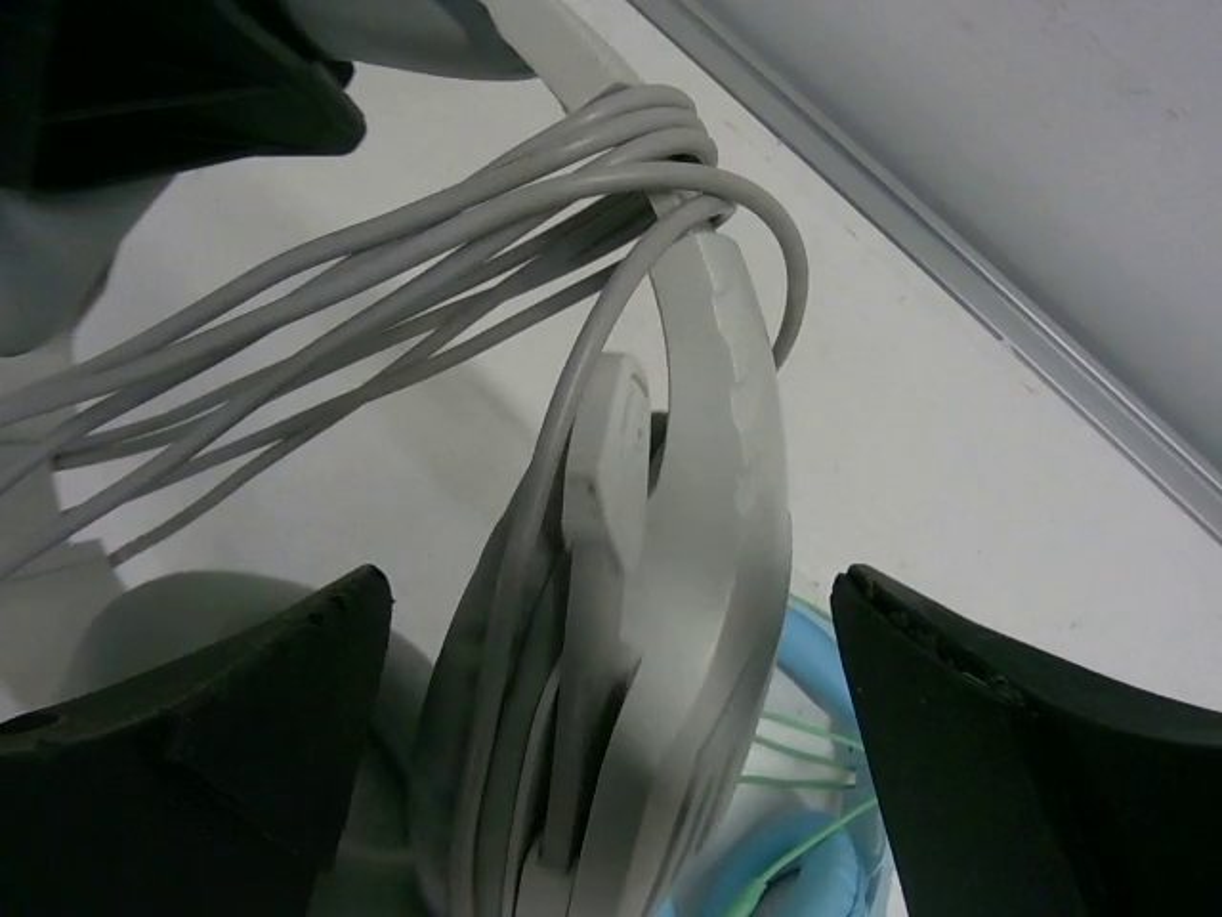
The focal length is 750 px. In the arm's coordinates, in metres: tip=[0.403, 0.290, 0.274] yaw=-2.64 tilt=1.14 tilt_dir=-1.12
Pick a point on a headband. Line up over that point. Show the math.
Headband: pixel (734, 480)
Going straight down, the gripper lands at: (610, 581)
Gap right in the picture ≈ 0.016 m
Gap up in the picture ≈ 0.011 m
Picture right, in the arm's axes = (cos(yaw), sin(yaw)) = (cos(-2.64), sin(-2.64)) = (-0.877, -0.481)
Picture up, in the arm's axes = (-sin(yaw), cos(yaw)) = (0.481, -0.877)
Move = gap right × picture right + gap up × picture up = 0.016 × (-0.877, -0.481) + 0.011 × (0.481, -0.877) = (-0.009, -0.017) m
Target = tip + move = (0.403, 0.290) + (-0.009, -0.017) = (0.394, 0.273) m
Distance to move = √((-0.009)² + (-0.017)²) = 0.019 m
Lined up before the move (within 0.02 m)? 0.019 < 0.02, so yes
